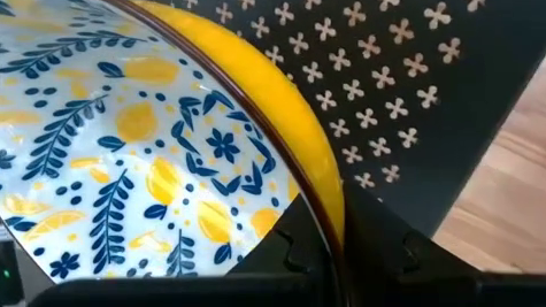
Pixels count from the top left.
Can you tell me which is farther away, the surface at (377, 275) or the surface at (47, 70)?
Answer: The surface at (47, 70)
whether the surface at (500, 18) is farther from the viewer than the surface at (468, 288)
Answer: Yep
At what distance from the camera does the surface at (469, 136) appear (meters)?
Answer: 0.116m
